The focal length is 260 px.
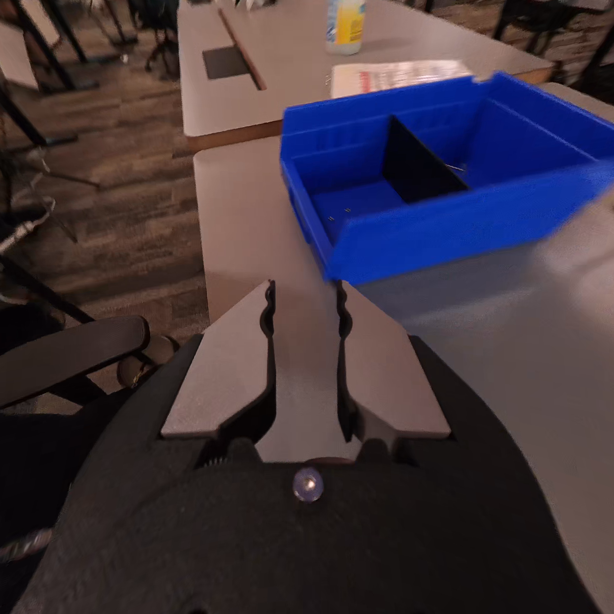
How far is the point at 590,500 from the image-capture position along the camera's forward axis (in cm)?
17.3

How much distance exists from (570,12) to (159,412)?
3.19 m

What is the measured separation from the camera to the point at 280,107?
0.49 meters

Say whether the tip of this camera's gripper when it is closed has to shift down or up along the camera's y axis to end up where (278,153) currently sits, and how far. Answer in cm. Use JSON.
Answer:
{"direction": "up", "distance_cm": 25.0}

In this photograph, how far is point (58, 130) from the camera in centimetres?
228.1

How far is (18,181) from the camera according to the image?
6.156 feet

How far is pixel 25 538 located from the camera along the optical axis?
195 millimetres

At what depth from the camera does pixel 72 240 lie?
1453mm

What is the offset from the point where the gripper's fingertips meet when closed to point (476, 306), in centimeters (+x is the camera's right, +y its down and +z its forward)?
(17.2, 1.4, 10.8)

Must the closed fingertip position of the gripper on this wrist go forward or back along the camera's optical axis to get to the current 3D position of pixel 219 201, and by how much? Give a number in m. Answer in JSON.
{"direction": "forward", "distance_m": 0.226}

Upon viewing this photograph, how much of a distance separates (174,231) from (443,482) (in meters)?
1.69

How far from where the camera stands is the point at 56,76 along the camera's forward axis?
297.8 cm

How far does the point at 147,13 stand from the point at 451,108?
13.166ft

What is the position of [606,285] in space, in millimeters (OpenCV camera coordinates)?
(308, -23, 265)

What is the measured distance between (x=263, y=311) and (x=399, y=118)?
0.36 m

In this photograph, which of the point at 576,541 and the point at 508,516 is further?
the point at 576,541

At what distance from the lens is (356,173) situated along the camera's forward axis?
37.5cm

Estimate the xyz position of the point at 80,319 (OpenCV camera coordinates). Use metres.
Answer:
(-0.645, 0.036, 0.733)

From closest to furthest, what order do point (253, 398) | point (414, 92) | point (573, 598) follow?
point (573, 598) < point (253, 398) < point (414, 92)

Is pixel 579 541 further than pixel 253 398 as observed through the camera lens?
Yes

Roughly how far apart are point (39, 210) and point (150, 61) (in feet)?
8.79

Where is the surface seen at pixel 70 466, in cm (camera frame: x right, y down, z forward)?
(-24.0, 16.2, 26.2)

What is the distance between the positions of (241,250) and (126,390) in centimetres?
29.3

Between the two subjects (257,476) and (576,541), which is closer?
(257,476)

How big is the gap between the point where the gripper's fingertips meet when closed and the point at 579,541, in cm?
23.8

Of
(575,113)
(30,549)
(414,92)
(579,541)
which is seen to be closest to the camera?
(579,541)

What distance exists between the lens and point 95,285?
1283 millimetres
